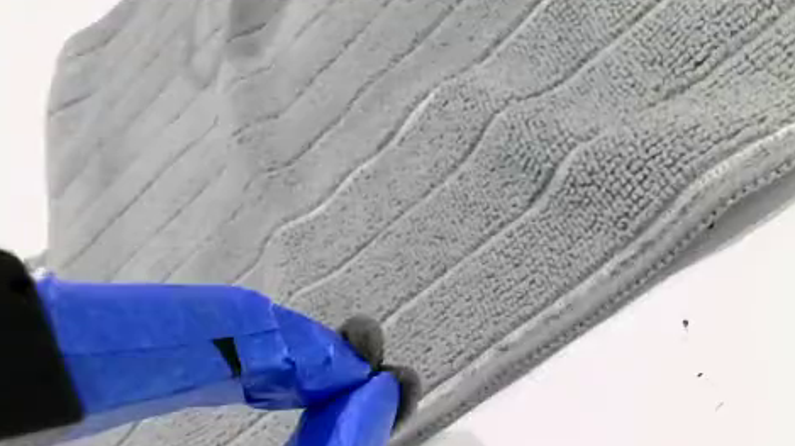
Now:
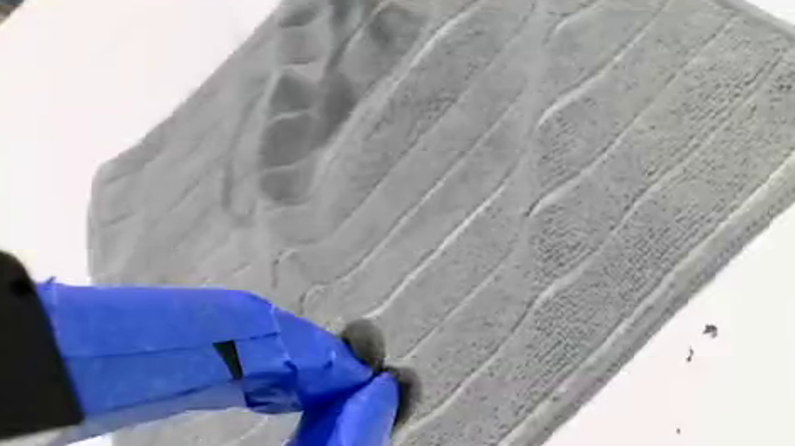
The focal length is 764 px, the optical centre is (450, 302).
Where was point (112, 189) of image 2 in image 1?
[75, 65]
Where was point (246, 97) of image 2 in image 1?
out of view
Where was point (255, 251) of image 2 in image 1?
[208, 128]
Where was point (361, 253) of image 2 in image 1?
[323, 124]
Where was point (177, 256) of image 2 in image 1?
[129, 138]
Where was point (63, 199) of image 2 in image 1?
[32, 81]
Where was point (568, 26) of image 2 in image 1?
out of view
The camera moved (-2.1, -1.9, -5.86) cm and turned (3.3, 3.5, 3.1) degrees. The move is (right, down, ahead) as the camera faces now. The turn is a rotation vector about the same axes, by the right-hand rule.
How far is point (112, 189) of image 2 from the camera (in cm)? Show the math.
In image 1: (75, 65)
Lens distortion: small
Corrected for the turn = (75, 65) rotated by (-3.3, -3.5, -3.1) degrees = (10, 128)
Shift in x = 10 − 112 = -102 px
Pixels from centre = 10 − 450 = -440 px
Depth = (focal length × move right − pixels from centre × move ahead) ÷ shift = (764 × (-2.1) − (-440) × (-5.86)) ÷ (-102) = (-1604.4 − 2578.4) ÷ (-102) = -4182.8 ÷ (-102) = 41.0 cm
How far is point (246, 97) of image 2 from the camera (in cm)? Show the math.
In image 1: out of view, so can't triangulate
Estimated depth ≈ 37.2 cm
